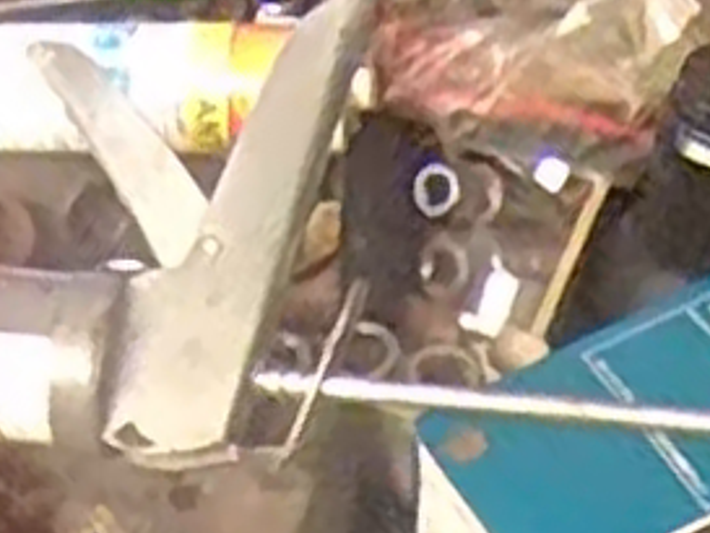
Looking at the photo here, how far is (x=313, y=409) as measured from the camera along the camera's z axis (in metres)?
0.47

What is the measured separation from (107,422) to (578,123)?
21.7 centimetres

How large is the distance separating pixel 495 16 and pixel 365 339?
0.14 meters

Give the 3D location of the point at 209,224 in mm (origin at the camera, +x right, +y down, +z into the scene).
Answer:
(-43, -12, 492)

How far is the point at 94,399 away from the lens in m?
0.47

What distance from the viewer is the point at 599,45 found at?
1.895ft

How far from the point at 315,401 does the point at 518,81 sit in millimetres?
167

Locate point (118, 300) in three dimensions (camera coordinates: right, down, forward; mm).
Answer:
(-68, 10, 476)

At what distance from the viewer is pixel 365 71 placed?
2.012ft

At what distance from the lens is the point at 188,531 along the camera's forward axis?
0.48m

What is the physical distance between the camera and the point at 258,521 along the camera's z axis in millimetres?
485

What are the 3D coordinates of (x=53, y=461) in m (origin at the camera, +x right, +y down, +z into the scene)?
(-0.087, 0.056, 0.476)

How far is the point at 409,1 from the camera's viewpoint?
2.060 ft

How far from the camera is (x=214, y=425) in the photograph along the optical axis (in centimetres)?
46.8

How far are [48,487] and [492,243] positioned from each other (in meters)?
0.21

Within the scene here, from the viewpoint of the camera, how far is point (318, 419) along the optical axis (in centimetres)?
49.0
